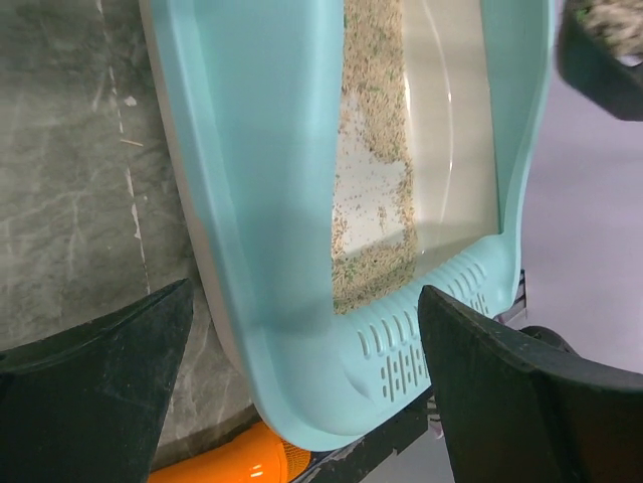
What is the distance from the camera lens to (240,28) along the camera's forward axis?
0.17m

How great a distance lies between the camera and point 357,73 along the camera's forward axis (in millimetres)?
382

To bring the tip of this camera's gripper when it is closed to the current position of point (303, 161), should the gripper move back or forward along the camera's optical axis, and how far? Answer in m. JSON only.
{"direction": "forward", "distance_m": 0.022}

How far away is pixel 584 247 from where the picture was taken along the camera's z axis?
0.63m

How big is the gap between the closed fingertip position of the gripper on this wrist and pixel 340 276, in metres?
0.23

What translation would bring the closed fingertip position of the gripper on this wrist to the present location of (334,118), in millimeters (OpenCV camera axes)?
(12, -72, 21)

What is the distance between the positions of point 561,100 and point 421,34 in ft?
1.07

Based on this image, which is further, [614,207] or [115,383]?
[614,207]

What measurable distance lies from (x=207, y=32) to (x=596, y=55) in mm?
167

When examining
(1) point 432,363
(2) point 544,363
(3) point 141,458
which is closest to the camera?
(2) point 544,363

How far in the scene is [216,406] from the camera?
0.30 m

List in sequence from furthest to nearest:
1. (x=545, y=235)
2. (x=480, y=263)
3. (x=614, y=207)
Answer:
1. (x=545, y=235)
2. (x=614, y=207)
3. (x=480, y=263)

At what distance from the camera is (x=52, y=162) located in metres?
0.22

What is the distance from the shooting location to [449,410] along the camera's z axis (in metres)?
0.11

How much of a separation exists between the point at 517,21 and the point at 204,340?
38.9 cm

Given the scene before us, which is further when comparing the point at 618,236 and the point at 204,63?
the point at 618,236

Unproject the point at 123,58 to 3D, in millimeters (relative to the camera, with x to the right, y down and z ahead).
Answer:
(-124, -116, 245)

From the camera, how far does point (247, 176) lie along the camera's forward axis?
0.19m

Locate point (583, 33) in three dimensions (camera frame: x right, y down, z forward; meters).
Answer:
(0.109, -0.087, 0.161)

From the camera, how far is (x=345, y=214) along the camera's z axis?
14.97 inches

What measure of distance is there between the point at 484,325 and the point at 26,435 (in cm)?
9.9

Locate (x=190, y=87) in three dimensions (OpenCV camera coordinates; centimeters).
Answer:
(-5.9, -7.1, 17.8)

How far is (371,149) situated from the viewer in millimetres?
404

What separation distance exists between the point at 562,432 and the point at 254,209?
0.15 m

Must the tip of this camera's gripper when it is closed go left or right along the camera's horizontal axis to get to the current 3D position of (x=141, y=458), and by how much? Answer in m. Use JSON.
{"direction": "left", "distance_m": 0.044}

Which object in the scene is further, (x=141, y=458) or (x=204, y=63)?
(x=204, y=63)

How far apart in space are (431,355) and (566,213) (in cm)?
63.5
